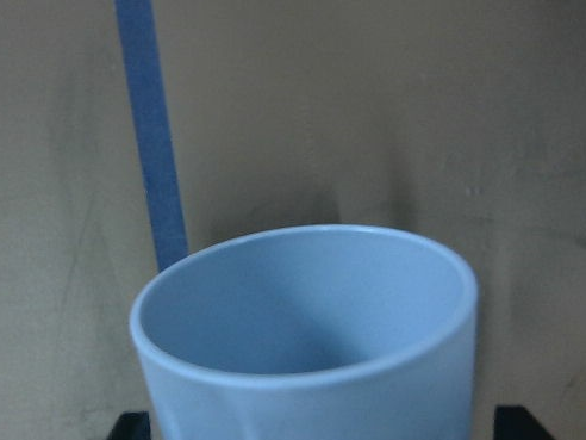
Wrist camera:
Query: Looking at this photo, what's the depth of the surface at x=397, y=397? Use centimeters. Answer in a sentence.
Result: Measured from the camera, the surface at x=397, y=397 is 11 centimeters away.
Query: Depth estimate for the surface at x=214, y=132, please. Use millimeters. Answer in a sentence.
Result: The distance between the lens and the surface at x=214, y=132 is 159 millimeters.
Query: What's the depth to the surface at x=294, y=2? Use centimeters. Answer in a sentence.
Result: The surface at x=294, y=2 appears at a camera distance of 15 centimeters.
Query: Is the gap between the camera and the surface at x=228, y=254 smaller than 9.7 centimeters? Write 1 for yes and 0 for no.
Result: 0
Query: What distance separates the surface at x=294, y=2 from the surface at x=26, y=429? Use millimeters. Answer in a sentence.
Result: The direct distance between the surface at x=294, y=2 and the surface at x=26, y=429 works out to 156 millimeters.
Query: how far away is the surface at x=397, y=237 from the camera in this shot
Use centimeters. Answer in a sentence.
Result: From the viewpoint of this photo, the surface at x=397, y=237 is 16 centimeters away.
